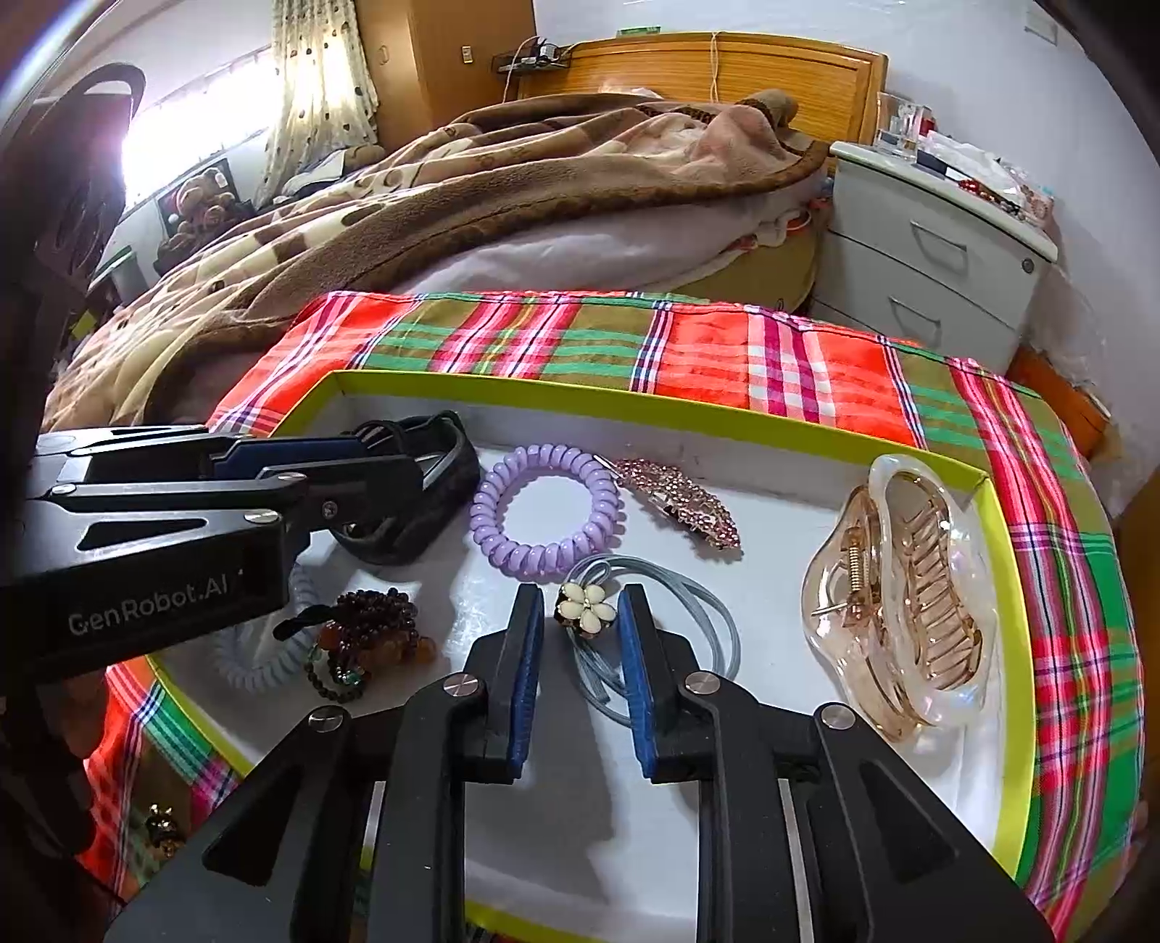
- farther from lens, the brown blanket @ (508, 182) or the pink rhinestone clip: brown blanket
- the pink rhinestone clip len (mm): 51
